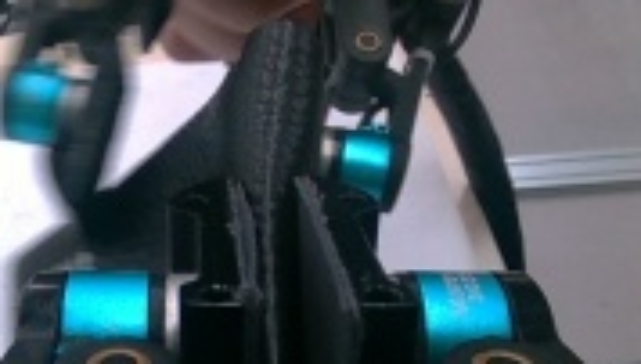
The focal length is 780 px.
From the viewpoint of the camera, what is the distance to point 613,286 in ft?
3.97

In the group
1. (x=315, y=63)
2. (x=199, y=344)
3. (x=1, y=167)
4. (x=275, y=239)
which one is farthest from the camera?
(x=1, y=167)

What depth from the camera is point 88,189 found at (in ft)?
0.53

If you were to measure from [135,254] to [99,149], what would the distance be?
0.92 inches

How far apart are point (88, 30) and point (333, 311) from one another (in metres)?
0.10

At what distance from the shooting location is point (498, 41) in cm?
176.6

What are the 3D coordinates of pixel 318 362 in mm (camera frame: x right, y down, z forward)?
(0, 21, 91)

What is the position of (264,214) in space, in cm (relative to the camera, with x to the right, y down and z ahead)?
(-0.9, 0.5, 11.6)

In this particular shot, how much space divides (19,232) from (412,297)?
0.36 metres

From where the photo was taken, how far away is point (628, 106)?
1.55 m

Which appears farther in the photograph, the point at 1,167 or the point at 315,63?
the point at 1,167

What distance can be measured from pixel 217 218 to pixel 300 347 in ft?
0.07

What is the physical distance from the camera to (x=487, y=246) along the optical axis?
36.7 centimetres

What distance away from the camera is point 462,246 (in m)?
0.37

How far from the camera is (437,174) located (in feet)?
1.34

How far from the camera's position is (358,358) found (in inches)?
3.15

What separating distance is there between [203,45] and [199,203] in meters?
0.13

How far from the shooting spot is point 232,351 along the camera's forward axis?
0.08m

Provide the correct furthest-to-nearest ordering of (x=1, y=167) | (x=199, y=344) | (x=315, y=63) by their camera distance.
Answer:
(x=1, y=167) > (x=315, y=63) > (x=199, y=344)

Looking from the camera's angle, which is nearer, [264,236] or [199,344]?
[199,344]

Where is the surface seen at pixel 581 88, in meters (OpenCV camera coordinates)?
(0.489, -0.175, 1.606)

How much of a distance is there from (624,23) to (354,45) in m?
1.76
